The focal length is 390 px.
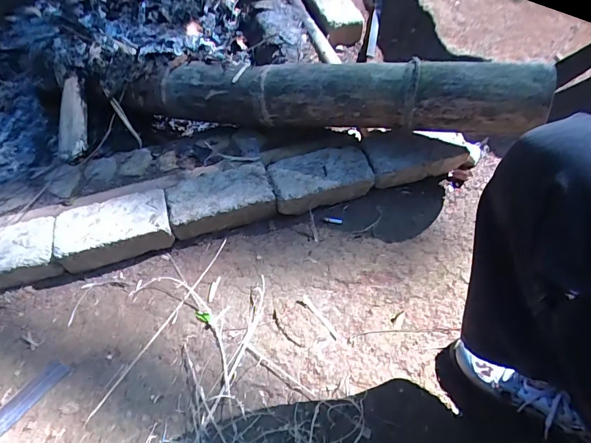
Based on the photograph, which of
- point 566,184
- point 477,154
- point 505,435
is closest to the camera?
point 566,184

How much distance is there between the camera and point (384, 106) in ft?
2.391

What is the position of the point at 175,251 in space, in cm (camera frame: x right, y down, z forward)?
(-24.1, 6.1, 78.5)

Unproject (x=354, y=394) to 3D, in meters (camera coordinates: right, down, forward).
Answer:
(0.094, 0.275, 0.618)

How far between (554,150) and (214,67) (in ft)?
2.240

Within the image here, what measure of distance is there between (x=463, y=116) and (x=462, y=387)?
465 mm

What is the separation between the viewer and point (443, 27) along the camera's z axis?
121.5 centimetres

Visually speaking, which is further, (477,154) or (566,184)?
(477,154)

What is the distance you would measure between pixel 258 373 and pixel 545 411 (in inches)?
16.56

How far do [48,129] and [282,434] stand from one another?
95.6 centimetres

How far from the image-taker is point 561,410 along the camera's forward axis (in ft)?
1.728

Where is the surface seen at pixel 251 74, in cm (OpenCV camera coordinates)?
(-9.0, -30.2, 80.2)

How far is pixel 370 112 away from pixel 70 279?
662 mm

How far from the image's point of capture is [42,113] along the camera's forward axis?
3.440 ft

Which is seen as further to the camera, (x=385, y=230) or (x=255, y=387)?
(x=385, y=230)

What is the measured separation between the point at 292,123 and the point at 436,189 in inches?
13.48

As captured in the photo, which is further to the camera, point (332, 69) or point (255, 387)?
point (332, 69)

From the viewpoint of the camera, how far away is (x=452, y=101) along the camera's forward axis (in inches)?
27.41

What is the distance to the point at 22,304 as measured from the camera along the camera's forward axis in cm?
73.0

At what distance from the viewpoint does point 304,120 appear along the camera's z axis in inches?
31.68

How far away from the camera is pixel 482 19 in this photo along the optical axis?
1.234m

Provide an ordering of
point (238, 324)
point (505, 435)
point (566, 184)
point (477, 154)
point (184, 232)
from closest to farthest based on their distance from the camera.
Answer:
point (566, 184) → point (505, 435) → point (238, 324) → point (184, 232) → point (477, 154)

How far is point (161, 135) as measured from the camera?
38.98 inches
